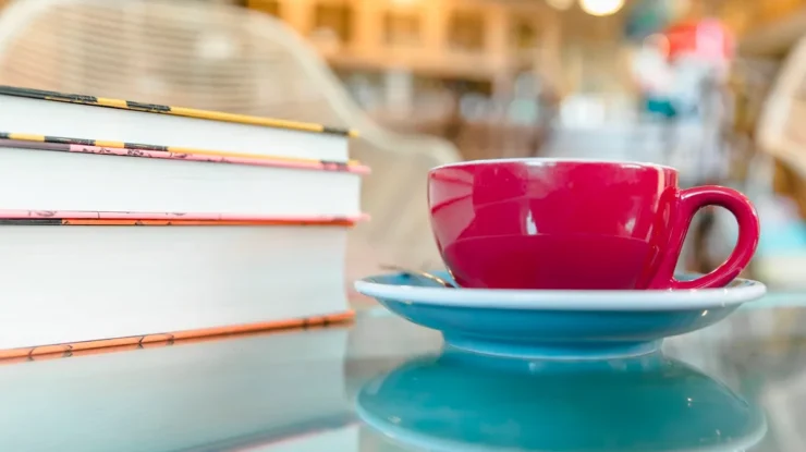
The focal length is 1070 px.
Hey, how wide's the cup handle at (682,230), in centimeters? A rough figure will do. 4 cm
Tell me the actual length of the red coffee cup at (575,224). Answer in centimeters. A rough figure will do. 13 cm
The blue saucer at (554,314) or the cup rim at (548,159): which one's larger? the blue saucer
